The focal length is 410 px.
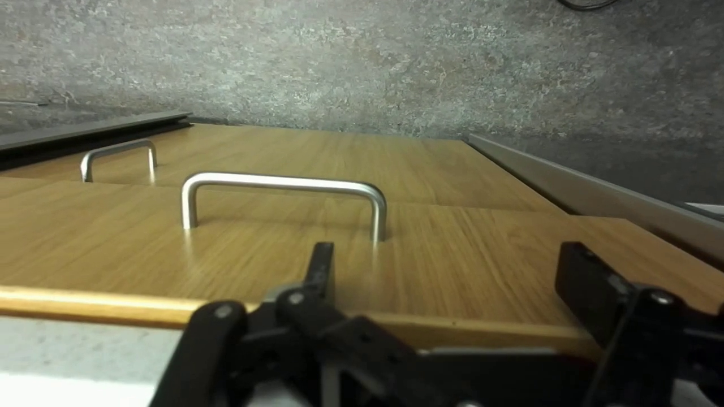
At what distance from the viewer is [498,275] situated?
0.192m

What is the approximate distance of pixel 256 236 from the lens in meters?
0.209

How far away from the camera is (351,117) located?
3.073 ft

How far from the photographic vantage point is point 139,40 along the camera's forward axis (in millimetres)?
897

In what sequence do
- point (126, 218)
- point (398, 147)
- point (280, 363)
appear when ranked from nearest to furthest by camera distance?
point (280, 363), point (126, 218), point (398, 147)

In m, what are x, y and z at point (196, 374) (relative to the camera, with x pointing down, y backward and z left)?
(0.036, -0.087, 0.035)

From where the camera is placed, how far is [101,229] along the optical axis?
7.98 inches

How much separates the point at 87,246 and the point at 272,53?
79.9cm

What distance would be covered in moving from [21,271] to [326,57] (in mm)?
819

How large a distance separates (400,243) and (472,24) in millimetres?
799

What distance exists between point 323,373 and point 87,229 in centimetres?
16.4

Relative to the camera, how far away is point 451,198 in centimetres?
41.9

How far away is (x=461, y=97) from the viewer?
36.15 inches

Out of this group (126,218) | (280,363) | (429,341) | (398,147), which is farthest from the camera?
(398,147)

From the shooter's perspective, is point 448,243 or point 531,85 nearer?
point 448,243

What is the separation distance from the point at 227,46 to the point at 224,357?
0.926m

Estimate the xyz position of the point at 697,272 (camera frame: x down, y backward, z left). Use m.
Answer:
(0.035, -0.210, -0.168)

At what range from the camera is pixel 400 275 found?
18.2 cm

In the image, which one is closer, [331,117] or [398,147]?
[398,147]

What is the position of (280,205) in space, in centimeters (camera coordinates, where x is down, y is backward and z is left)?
(0.1, -25.6, 5.1)

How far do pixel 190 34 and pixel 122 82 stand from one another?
0.191 meters

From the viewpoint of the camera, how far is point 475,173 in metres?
0.540

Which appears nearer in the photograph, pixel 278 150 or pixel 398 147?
pixel 278 150
